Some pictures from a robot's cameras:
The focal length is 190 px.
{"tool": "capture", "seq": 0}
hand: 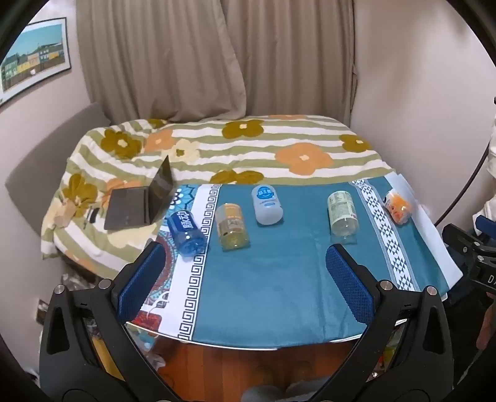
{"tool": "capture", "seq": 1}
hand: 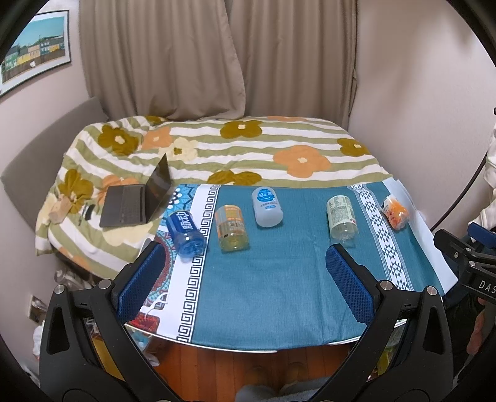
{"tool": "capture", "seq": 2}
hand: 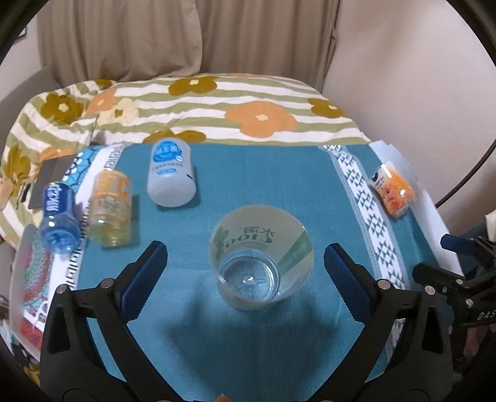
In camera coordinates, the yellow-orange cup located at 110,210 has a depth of 16.6 centimeters.
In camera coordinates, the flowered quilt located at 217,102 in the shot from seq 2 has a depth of 78.0 centimeters.
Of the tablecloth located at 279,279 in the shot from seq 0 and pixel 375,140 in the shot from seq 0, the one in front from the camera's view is the tablecloth located at 279,279 in the shot from seq 0.
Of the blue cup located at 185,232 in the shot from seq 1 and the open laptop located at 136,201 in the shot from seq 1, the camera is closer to the blue cup.
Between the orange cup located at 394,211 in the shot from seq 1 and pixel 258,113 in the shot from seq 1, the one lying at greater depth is pixel 258,113 in the shot from seq 1.
